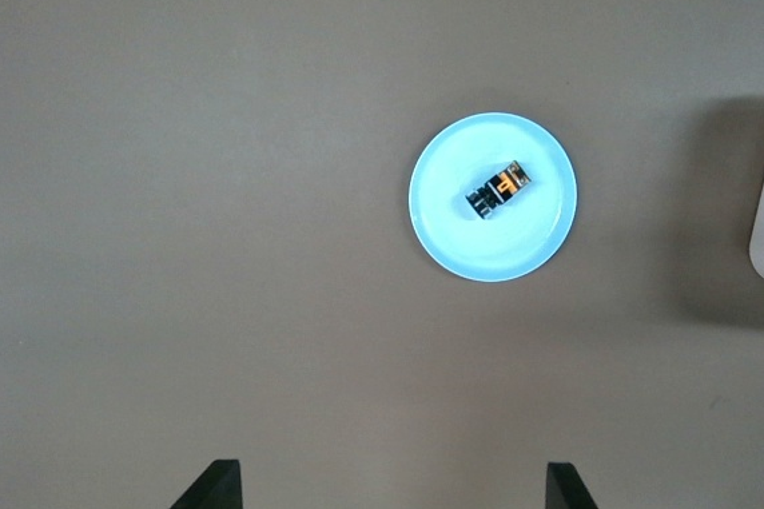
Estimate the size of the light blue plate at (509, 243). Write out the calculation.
Real size ≈ 18.7 cm
Edges: (492, 112), (492, 281)
Apparent size = 281 − 112 = 169 px
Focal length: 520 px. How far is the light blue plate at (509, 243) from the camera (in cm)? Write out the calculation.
Depth = focal length × real size / apparent size = 520 × 18.7 / 169 = 57.5 cm
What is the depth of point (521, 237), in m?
0.60
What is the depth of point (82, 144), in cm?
60.3
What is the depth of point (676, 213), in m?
0.59
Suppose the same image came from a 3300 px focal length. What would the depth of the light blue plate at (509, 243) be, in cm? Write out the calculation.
Depth = focal length × real size / apparent size = 3300 × 18.7 / 169 = 365.1 cm
